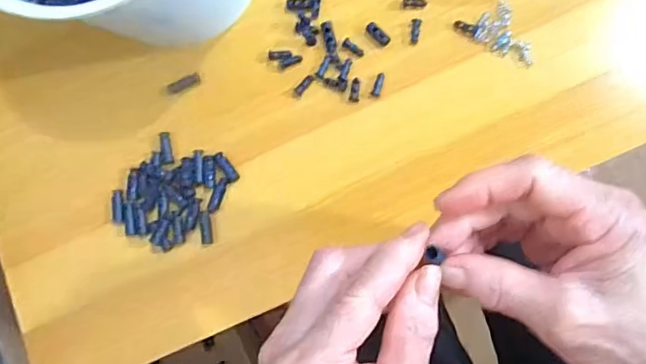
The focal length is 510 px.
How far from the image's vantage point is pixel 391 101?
349mm

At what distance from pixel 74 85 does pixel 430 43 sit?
10.63 inches

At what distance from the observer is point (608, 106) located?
31.9cm

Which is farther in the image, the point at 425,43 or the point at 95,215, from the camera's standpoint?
the point at 95,215

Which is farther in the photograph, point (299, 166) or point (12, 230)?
point (12, 230)

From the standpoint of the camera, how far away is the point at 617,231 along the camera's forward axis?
19.5 centimetres

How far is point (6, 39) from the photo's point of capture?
0.435m

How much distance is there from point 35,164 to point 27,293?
0.304 feet

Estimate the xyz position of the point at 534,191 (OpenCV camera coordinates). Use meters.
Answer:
(0.089, 0.004, 0.206)

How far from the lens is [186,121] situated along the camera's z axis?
38.5 cm

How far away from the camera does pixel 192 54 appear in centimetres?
38.9

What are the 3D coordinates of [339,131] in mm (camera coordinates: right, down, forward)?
(13, -35, 355)

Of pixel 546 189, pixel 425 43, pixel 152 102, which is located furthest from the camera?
pixel 152 102

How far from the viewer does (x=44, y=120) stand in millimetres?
417

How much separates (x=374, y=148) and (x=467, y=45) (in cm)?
9.5

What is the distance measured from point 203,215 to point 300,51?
5.27 inches

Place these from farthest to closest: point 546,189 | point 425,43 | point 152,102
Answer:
point 152,102, point 425,43, point 546,189

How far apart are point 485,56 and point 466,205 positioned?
161mm

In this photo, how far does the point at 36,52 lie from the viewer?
430 mm

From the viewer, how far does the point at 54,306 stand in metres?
0.398

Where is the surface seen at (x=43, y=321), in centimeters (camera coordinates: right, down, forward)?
(-19.3, 9.8, 39.7)

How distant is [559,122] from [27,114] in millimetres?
390

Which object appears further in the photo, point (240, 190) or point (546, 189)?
point (240, 190)
